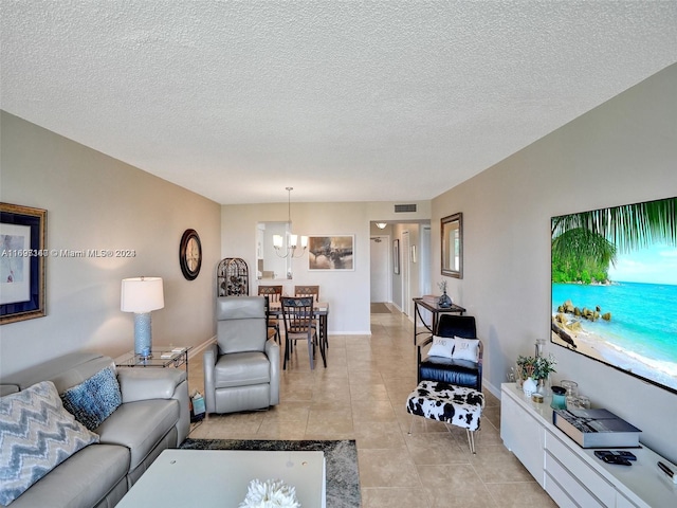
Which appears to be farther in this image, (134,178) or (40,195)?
(134,178)

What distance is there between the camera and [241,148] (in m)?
2.95

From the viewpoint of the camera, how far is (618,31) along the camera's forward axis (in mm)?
1407

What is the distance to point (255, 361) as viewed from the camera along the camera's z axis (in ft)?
10.6

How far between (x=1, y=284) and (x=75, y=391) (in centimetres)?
87

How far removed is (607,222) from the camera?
6.61ft

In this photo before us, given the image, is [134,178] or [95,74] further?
[134,178]

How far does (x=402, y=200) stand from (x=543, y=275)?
3.61 meters

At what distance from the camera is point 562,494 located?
1.90 metres

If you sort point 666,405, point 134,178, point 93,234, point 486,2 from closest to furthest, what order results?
point 486,2 < point 666,405 < point 93,234 < point 134,178

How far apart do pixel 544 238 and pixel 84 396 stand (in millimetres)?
3608

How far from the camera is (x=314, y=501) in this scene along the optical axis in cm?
154

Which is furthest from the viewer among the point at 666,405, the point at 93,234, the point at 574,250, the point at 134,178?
the point at 134,178

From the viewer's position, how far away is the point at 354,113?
2.24 metres

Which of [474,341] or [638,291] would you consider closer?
[638,291]

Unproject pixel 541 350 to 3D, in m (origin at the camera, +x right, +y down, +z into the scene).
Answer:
(1.58, 0.75, 2.52)

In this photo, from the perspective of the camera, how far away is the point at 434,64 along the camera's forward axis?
5.42 feet

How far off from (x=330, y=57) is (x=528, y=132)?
1.87 meters

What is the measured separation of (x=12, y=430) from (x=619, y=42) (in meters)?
3.42

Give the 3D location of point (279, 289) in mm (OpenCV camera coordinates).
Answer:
(-1076, 650, 5926)

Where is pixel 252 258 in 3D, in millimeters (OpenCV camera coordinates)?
(-1659, 92, 6219)

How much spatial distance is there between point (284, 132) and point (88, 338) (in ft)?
8.22

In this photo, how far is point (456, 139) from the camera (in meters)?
2.76
